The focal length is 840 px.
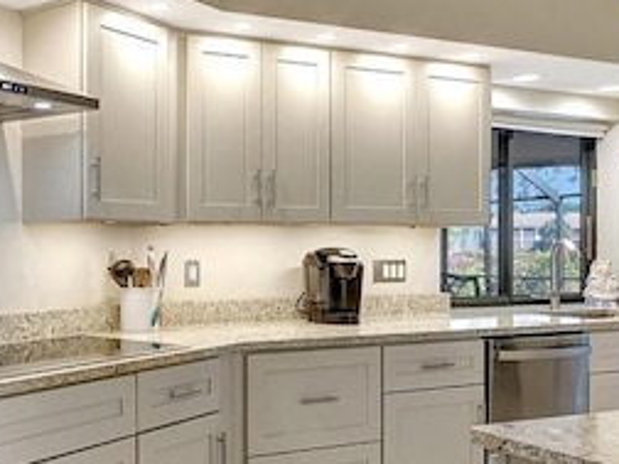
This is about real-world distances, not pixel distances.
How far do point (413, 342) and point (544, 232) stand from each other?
1.90 m

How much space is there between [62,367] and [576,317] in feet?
9.96

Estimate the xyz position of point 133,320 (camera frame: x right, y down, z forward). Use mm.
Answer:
(-693, 348, 3255)

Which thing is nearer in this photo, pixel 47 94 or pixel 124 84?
pixel 47 94

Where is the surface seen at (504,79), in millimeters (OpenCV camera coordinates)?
(967, -767, 4749)

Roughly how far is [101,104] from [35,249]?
1.94 feet

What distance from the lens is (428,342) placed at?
3651mm

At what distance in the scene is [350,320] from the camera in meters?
3.90

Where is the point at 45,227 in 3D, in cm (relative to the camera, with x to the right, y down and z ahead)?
(-100, -2, 308)

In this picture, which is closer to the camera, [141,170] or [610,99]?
[141,170]

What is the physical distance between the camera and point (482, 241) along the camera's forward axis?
4894 millimetres

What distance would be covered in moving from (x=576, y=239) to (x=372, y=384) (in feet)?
7.88

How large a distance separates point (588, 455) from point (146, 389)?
1535 millimetres

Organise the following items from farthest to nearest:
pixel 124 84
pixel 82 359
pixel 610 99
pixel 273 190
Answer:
1. pixel 610 99
2. pixel 273 190
3. pixel 124 84
4. pixel 82 359

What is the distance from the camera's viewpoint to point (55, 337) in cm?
306

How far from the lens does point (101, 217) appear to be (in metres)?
2.93

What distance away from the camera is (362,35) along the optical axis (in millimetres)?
3766

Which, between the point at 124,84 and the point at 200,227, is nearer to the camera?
the point at 124,84

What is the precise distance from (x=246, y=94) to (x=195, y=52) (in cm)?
28

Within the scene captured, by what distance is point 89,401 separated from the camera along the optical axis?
92.3 inches

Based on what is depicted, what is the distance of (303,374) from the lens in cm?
326

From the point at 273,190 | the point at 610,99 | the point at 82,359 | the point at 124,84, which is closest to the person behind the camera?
the point at 82,359

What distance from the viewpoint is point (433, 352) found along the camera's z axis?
144 inches
